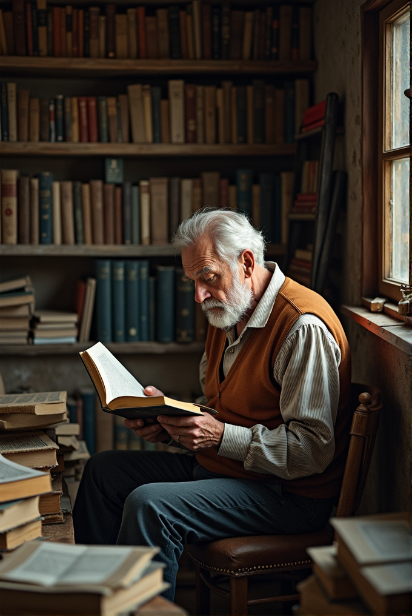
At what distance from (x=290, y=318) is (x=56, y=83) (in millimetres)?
1946

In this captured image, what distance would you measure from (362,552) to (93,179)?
246 centimetres

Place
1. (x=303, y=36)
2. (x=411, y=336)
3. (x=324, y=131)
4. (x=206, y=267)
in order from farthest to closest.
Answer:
(x=303, y=36) > (x=324, y=131) > (x=206, y=267) > (x=411, y=336)

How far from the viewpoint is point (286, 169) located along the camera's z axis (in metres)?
3.10

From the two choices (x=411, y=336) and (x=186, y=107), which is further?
(x=186, y=107)

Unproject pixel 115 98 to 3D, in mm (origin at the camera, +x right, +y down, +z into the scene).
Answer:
(-425, -982, 2812)

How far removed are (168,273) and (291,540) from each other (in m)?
1.55

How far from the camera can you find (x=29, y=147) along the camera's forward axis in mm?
2766

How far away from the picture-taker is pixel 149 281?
2.92 m

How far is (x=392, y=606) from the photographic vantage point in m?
0.83

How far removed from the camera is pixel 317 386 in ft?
5.20

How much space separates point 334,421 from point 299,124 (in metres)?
1.72

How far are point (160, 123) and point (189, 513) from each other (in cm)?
189

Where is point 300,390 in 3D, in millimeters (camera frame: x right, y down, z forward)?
(248, 216, 1580)

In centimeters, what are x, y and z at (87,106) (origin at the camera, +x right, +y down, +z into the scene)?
(-55, -94, 280)

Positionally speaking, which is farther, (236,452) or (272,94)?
(272,94)

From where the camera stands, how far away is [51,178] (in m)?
2.82

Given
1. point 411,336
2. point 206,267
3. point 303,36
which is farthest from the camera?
point 303,36

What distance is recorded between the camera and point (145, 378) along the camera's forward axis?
3.14 m

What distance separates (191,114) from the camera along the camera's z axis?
9.32 feet

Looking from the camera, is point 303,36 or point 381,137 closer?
point 381,137

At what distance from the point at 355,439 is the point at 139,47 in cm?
210

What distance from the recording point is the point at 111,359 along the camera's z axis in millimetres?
1792
